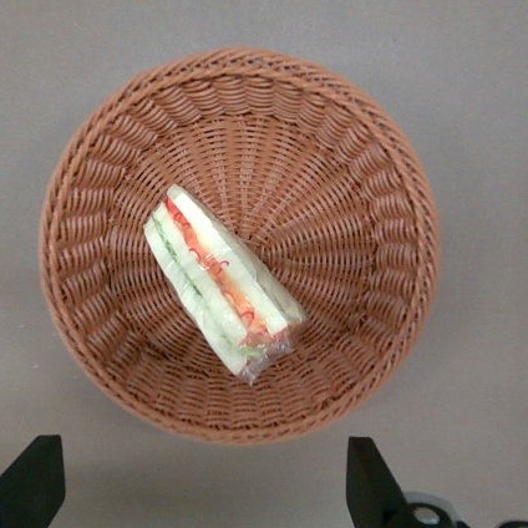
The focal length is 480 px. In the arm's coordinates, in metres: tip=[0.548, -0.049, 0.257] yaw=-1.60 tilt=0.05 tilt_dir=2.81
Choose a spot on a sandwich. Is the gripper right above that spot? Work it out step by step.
Sandwich: at (218, 288)
Spot straight below the gripper: (227, 327)
Gap right in the image ≈ -0.006 m
Gap up in the image ≈ 0.020 m
Image right, in the arm's axes = (cos(yaw), sin(yaw)) = (cos(-1.60), sin(-1.60)) = (-0.029, -1.000)
Image up, in the arm's axes = (-sin(yaw), cos(yaw)) = (1.000, -0.029)
Move = gap right × image right + gap up × image up = -0.006 × (-0.029, -1.000) + 0.020 × (1.000, -0.029) = (0.020, 0.005) m
Goal = tip + move = (0.548, -0.049) + (0.020, 0.005) = (0.568, -0.044) m
Distance to move = √(0.020² + 0.005²) = 0.021 m
Lined up (within 0.02 m)? 0.021 ≥ 0.02, so no
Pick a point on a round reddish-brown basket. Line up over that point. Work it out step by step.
Round reddish-brown basket: at (367, 208)
Spot straight below the gripper: (227, 327)
Gap right in the image ≈ 0.109 m
Gap up in the image ≈ 0.065 m
Image right, in the arm's axes = (cos(yaw), sin(yaw)) = (cos(-1.60), sin(-1.60)) = (-0.029, -1.000)
Image up, in the arm's axes = (-sin(yaw), cos(yaw)) = (1.000, -0.029)
Move = gap right × image right + gap up × image up = 0.109 × (-0.029, -1.000) + 0.065 × (1.000, -0.029) = (0.062, -0.111) m
Goal = tip + move = (0.548, -0.049) + (0.062, -0.111) = (0.610, -0.160) m
Distance to move = √(0.062² + (-0.111)²) = 0.127 m
Lined up before moving (within 0.02 m)? 0.127 ≥ 0.02, so no
